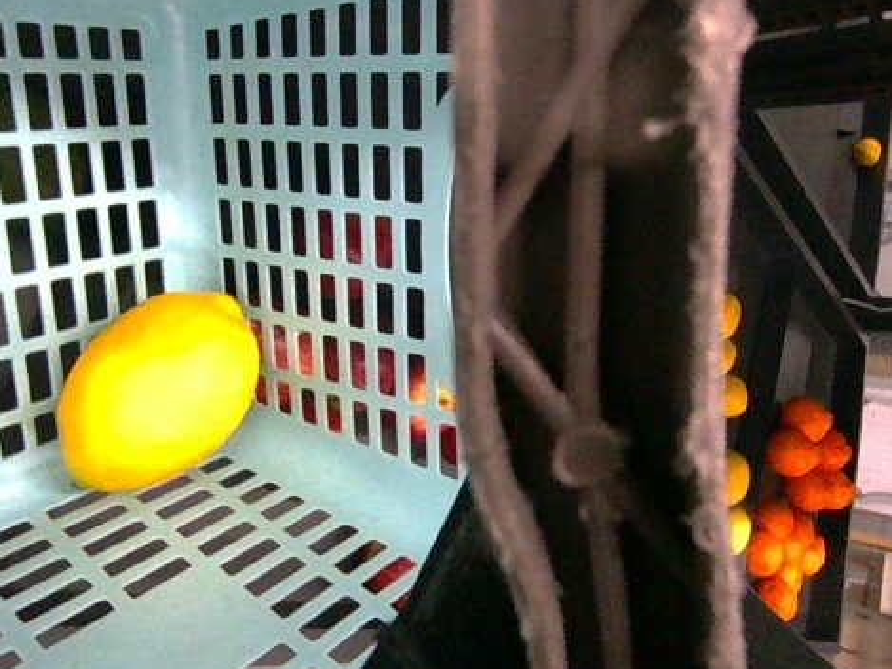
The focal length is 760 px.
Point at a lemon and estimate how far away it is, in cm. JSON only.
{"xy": [156, 388], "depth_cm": 29.3}
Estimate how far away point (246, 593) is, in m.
0.255
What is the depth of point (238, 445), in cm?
33.4
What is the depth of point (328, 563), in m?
0.273
